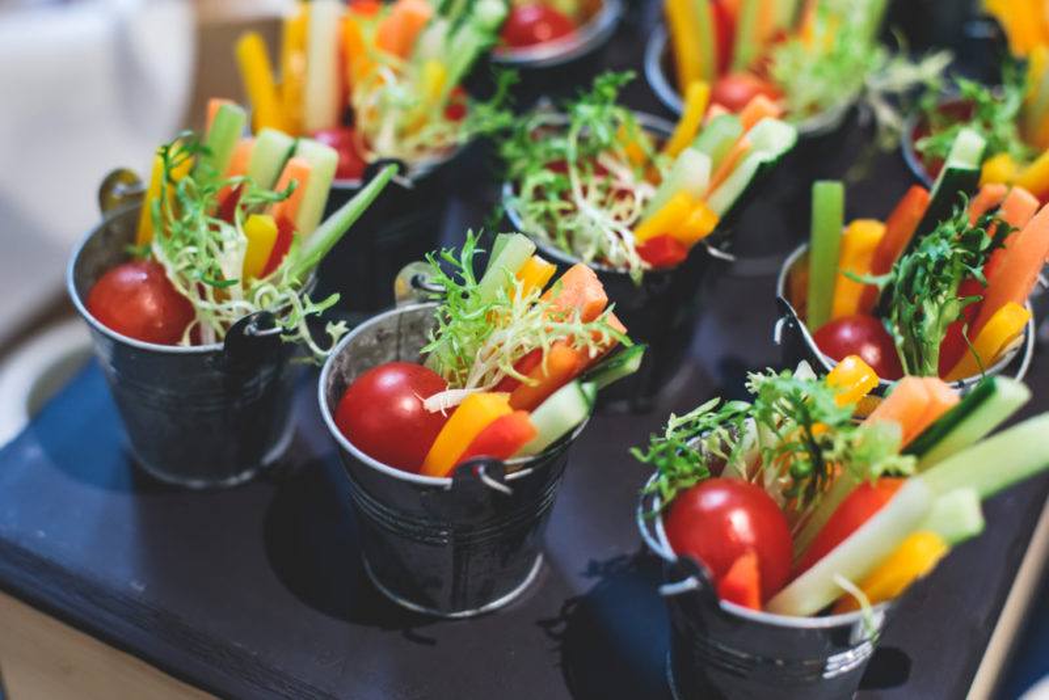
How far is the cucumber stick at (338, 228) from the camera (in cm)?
67.7
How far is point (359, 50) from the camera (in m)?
0.754
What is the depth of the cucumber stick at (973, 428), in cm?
59.5
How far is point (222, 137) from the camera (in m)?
0.693
